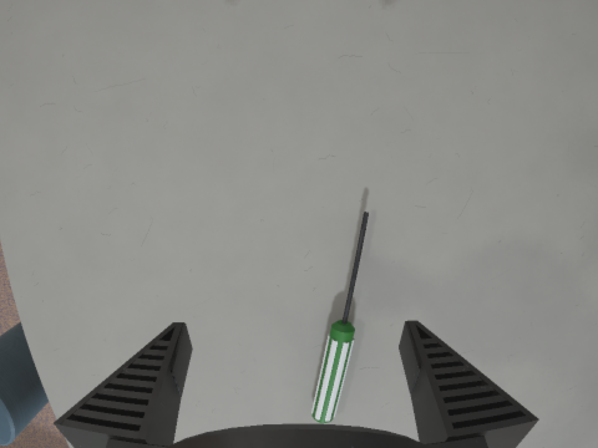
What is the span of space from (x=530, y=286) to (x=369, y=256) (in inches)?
4.89

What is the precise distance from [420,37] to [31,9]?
0.893 ft

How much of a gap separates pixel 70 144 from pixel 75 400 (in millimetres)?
206

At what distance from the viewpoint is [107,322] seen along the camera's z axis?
0.253 metres

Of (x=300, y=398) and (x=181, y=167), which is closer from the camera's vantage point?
(x=181, y=167)

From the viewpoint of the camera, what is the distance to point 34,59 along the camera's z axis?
217mm

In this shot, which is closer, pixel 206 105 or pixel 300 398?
pixel 206 105

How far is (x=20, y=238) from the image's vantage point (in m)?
0.242

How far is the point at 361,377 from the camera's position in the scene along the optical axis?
0.259m

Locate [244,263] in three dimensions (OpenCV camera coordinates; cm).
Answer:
(-3.4, 2.5, 24.4)

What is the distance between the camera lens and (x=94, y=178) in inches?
9.20

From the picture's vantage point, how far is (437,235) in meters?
0.240

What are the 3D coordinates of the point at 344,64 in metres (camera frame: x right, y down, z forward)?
(0.027, -0.095, 0.220)

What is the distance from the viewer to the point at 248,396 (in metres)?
0.263

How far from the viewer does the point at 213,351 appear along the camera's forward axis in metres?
0.256

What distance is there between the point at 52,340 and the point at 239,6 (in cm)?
27.7
